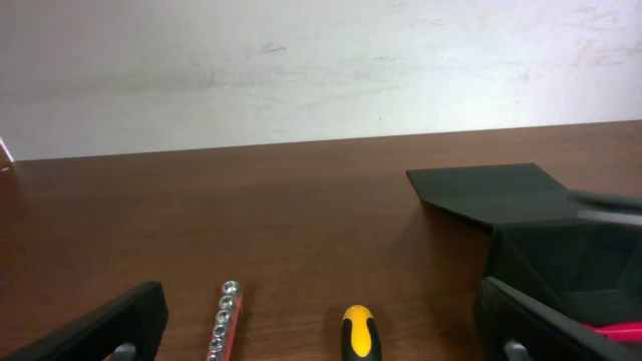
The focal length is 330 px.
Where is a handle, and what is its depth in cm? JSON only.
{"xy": [359, 336], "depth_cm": 23.4}
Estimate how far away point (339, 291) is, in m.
0.309
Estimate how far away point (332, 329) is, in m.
0.275
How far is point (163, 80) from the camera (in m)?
0.537
